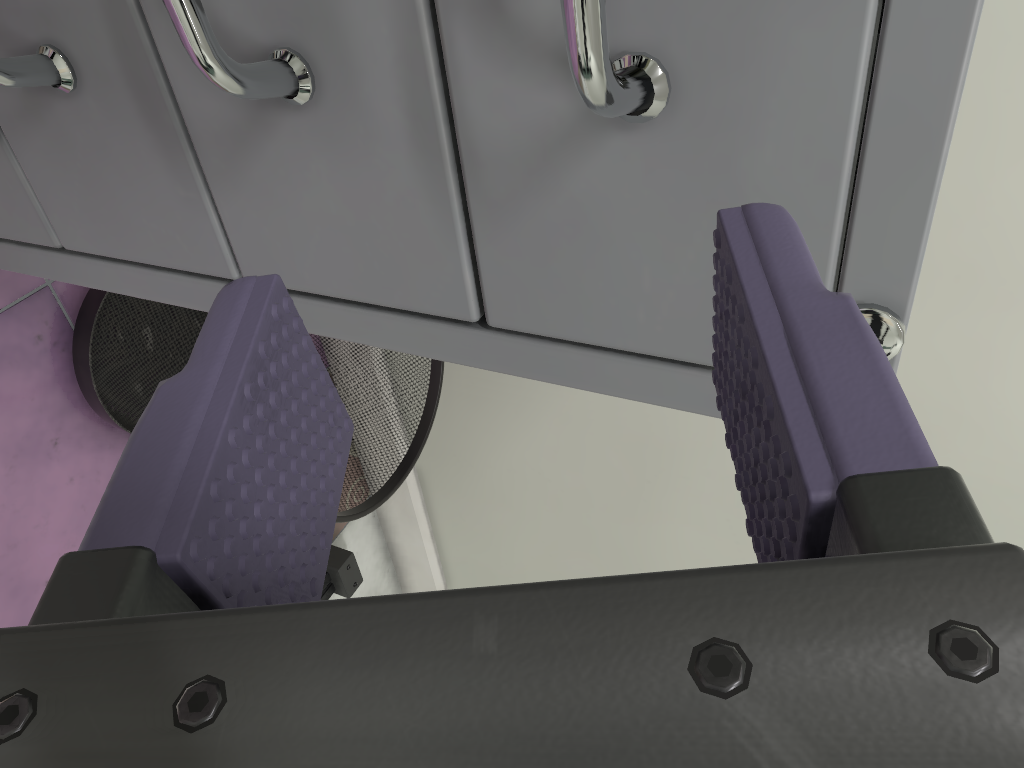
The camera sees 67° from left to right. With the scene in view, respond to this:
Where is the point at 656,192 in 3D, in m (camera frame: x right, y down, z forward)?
(0.047, -0.062, 0.253)

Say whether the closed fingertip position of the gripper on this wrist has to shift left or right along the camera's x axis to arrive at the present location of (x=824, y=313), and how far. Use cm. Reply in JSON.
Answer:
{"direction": "right", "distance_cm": 3.8}

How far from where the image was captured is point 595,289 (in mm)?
287

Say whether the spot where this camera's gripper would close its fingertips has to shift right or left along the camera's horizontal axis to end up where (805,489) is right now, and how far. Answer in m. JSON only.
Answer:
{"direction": "right", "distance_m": 0.030}

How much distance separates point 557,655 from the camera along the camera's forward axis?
6.3 cm

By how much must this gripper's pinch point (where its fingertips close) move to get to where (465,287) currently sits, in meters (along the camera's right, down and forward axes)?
(-0.019, -0.030, 0.185)

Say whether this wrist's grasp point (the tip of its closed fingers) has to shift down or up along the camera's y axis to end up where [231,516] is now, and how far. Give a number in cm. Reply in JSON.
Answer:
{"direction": "down", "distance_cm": 2.6}

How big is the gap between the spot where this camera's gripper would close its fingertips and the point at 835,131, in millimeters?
140

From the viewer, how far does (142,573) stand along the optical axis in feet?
0.28

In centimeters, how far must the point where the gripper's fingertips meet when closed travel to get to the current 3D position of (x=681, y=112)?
13.6

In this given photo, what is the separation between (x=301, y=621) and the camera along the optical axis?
0.07 metres

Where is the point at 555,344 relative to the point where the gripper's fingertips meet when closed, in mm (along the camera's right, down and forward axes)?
(18, -7, 182)

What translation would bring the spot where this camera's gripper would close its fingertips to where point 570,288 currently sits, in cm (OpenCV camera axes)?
(2.2, -2.7, 16.1)

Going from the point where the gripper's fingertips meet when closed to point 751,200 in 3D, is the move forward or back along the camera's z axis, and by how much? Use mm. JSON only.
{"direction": "forward", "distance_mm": 109}

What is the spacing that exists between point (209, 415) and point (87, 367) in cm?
75.8

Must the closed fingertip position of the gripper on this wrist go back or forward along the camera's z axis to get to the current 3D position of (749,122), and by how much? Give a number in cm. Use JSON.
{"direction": "forward", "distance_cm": 9.5}

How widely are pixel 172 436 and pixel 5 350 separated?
74.4cm

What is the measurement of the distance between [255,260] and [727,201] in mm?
225

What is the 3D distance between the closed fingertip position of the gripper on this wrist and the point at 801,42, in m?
0.14

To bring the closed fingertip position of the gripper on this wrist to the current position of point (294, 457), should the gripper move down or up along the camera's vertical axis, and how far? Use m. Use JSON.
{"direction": "down", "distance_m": 0.020}
